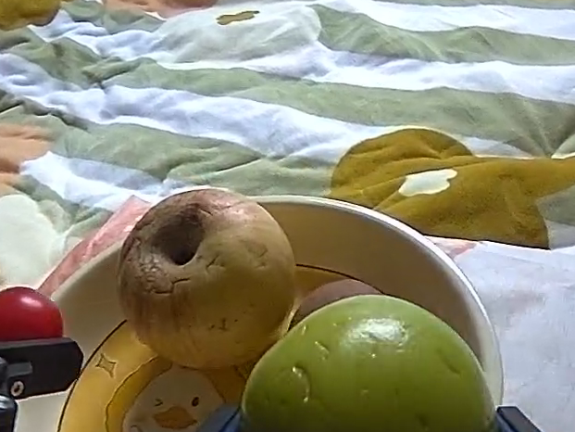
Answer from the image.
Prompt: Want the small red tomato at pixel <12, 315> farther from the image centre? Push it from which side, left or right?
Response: Right

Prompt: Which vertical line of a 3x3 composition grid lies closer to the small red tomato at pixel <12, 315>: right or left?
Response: Left

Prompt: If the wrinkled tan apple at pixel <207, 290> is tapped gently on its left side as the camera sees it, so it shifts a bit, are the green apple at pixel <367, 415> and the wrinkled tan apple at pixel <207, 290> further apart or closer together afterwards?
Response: Closer together

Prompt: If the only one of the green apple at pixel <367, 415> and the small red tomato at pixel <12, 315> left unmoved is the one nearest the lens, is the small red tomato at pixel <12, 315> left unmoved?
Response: No

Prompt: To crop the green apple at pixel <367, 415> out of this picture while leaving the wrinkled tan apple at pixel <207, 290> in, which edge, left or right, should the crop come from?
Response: Right

